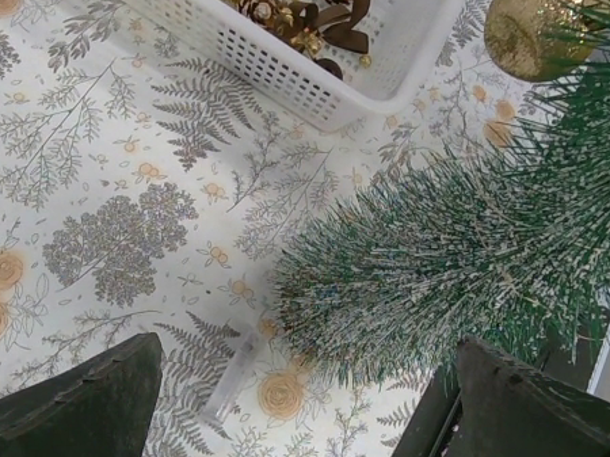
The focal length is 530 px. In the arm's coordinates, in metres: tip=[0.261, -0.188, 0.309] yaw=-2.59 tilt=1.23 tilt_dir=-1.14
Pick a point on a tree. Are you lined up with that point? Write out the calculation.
Tree: pixel (374, 305)
Where the gripper would land if it went straight down: (182, 425)
Error right in the picture ≈ 0.079 m
Error up in the picture ≈ 0.056 m
Picture right, in the arm's axes = (cos(yaw), sin(yaw)) = (cos(-2.59), sin(-2.59)) = (-0.852, -0.524)
Picture up, in the arm's axes = (-sin(yaw), cos(yaw)) = (0.524, -0.852)
Move = error right · picture right + error up · picture up = 0.079 · (-0.852, -0.524) + 0.056 · (0.524, -0.852) = (-0.038, -0.089) m
Target = tip + move = (0.261, -0.188) + (-0.038, -0.089) = (0.223, -0.277) m
Distance to move = √((-0.038)² + (-0.089)²) = 0.097 m
Lined up (within 0.02 m)? 0.097 ≥ 0.02, so no
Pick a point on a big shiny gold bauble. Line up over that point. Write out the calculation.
Big shiny gold bauble: pixel (532, 7)
Where the gripper would land if it went straight down: (182, 425)
Error right in the picture ≈ 0.059 m
Error up in the picture ≈ 0.106 m
Picture right, in the arm's axes = (cos(yaw), sin(yaw)) = (cos(-2.59), sin(-2.59)) = (-0.852, -0.524)
Picture up, in the arm's axes = (-sin(yaw), cos(yaw)) = (0.524, -0.852)
Move = error right · picture right + error up · picture up = 0.059 · (-0.852, -0.524) + 0.106 · (0.524, -0.852) = (0.005, -0.121) m
Target = tip + move = (0.261, -0.188) + (0.005, -0.121) = (0.266, -0.309) m
Distance to move = √(0.005² + (-0.121)²) = 0.121 m
Lined up already (within 0.02 m)? 0.121 ≥ 0.02, so no
